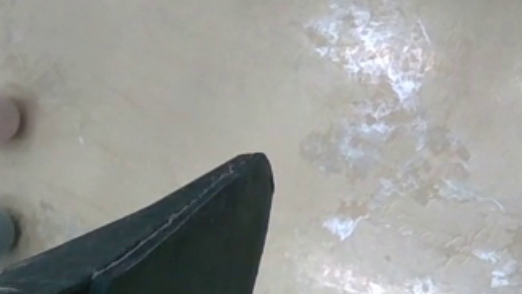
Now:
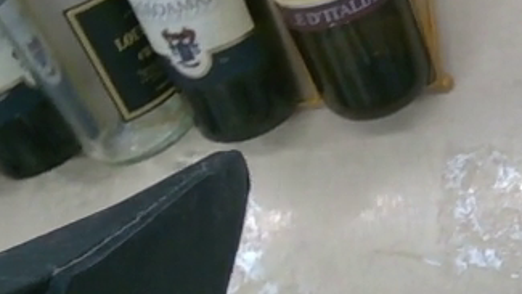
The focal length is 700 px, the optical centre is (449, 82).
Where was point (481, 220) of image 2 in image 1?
out of view
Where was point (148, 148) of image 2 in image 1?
out of view
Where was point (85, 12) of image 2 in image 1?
out of view
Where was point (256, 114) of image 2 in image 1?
out of view
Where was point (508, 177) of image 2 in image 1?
out of view
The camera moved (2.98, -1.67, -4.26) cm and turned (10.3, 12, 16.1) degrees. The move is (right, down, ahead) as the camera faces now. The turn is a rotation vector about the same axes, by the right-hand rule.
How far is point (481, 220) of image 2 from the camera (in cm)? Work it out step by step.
Same point in image 1: out of view, so can't triangulate
Estimated depth ≈ 44.4 cm
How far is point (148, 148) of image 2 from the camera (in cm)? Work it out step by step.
Same point in image 1: out of view, so can't triangulate
Estimated depth ≈ 45.5 cm
